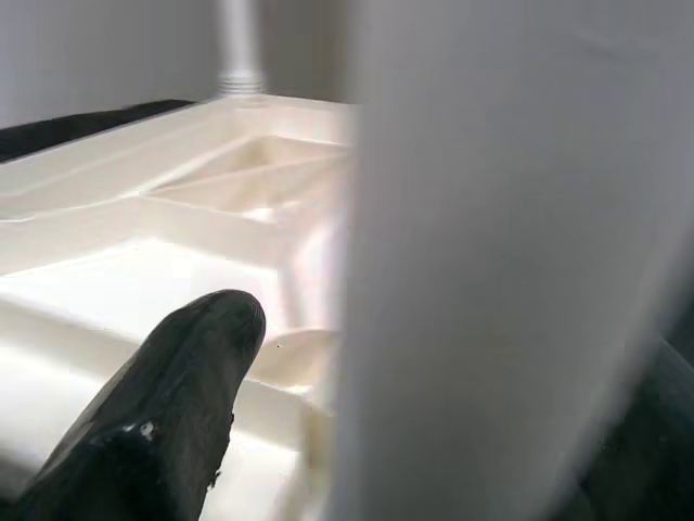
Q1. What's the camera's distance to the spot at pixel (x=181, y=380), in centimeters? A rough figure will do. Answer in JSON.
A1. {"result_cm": 6}

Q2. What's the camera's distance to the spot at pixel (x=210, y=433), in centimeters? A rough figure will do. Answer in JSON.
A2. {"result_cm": 7}

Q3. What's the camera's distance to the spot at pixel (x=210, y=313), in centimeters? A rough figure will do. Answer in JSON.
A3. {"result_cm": 8}

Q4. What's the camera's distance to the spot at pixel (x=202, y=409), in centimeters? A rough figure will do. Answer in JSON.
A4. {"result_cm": 7}

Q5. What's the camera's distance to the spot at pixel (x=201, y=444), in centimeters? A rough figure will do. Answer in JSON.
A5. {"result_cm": 7}

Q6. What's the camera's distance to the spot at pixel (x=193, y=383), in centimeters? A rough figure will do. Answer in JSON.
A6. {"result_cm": 6}

